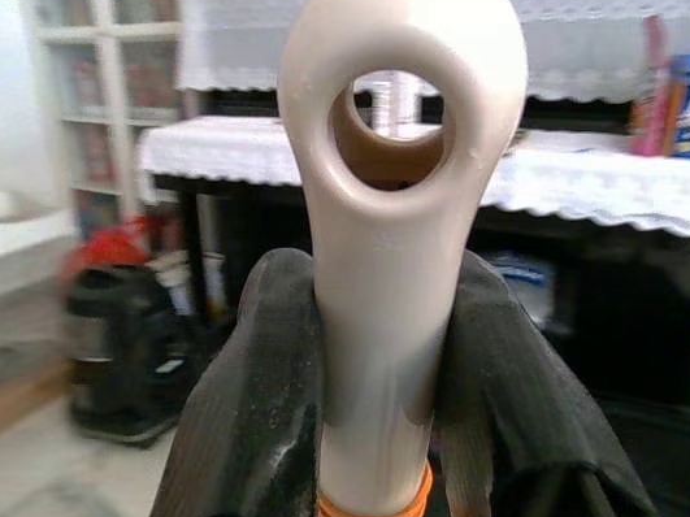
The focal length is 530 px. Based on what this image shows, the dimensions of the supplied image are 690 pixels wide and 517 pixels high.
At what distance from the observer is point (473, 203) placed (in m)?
0.07

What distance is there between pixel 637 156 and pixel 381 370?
100.6 cm

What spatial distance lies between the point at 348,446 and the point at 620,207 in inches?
37.66

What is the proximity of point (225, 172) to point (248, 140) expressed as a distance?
97mm

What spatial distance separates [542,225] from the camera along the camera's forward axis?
97.2 centimetres

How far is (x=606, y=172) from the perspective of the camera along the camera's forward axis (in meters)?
0.91

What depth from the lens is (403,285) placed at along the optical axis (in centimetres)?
7.0

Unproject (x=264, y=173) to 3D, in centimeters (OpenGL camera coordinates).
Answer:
(-18.2, 19.1, -118.8)

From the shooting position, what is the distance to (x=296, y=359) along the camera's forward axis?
63mm

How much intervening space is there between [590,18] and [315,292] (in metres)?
1.19

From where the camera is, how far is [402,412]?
0.278 feet

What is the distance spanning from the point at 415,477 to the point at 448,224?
0.175 feet

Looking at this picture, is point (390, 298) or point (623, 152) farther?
point (623, 152)

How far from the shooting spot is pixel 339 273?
7.1 cm

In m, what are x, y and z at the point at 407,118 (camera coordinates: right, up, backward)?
(0.136, 0.307, -1.163)

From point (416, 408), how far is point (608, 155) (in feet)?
3.25

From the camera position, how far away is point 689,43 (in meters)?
0.99

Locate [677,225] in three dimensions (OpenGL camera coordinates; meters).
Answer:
(0.552, 0.055, -0.886)

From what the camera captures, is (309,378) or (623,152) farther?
(623,152)

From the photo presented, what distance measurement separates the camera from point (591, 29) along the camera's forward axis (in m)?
1.06
